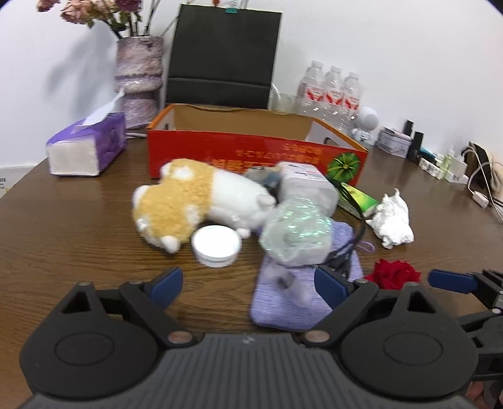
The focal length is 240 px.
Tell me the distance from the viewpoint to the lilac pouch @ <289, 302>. ~17.1 centimeters.
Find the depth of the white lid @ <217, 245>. ~20.0 centimeters.
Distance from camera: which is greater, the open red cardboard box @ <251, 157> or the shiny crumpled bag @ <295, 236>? The open red cardboard box.
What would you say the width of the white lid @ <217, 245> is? ~4.3 centimeters.
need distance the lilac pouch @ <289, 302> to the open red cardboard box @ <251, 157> ~21.2 centimeters.
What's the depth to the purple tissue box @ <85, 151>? ~27.4 centimeters.
